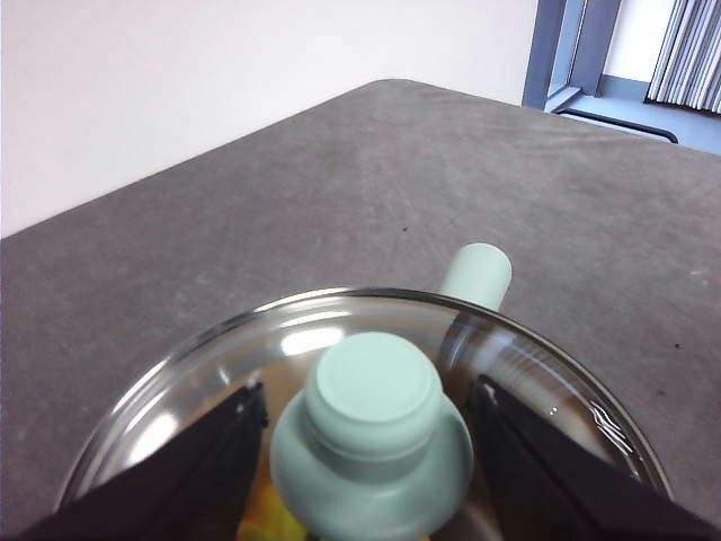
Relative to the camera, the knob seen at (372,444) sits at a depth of 9.1 centimeters.
